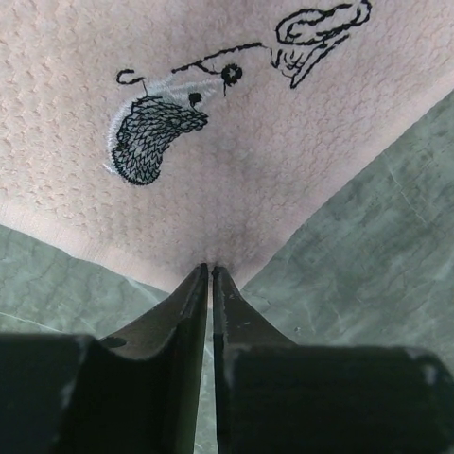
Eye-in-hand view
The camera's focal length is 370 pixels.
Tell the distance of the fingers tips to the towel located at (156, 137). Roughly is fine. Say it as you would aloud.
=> Two inches.
